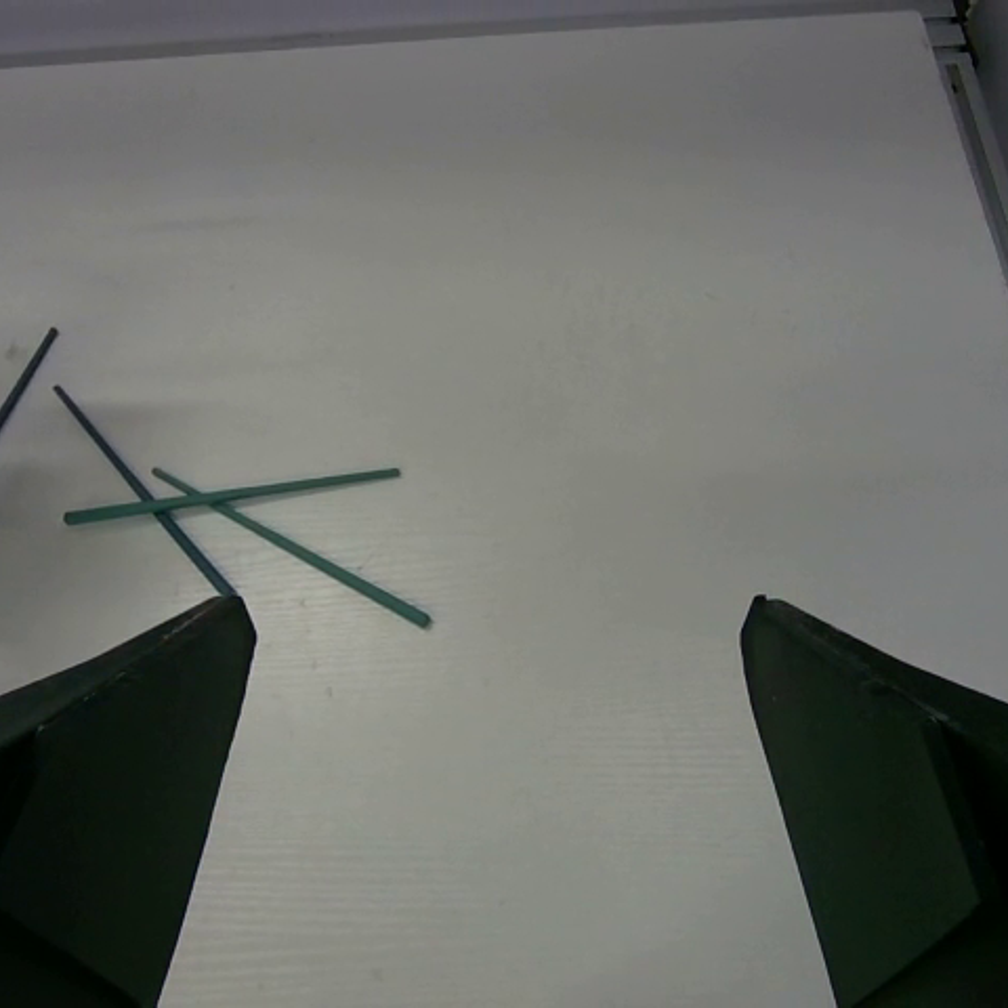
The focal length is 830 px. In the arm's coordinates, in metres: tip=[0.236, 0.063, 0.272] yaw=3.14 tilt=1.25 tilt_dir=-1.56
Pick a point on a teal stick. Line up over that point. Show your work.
Teal stick: pixel (267, 534)
Going straight down, the gripper lands at: (526, 759)
Offset right in the picture ≈ -0.140 m
Offset up in the picture ≈ 0.119 m
Picture right, in the arm's axes = (cos(yaw), sin(yaw)) = (cos(3.14), sin(3.14)) = (-1.000, 0.002)
Picture up, in the arm's axes = (-sin(yaw), cos(yaw)) = (-0.002, -1.000)
Move = offset right * picture right + offset up * picture up = -0.140 * (-1.000, 0.002) + 0.119 * (-0.002, -1.000) = (0.140, -0.119) m
Target = tip + move = (0.236, 0.063) + (0.140, -0.119) = (0.376, -0.056) m
Length of the move = sqrt(0.140^2 + (-0.119)^2) = 0.184 m
Lined up to begin with (within 0.02 m)? 0.184 >= 0.02, so no
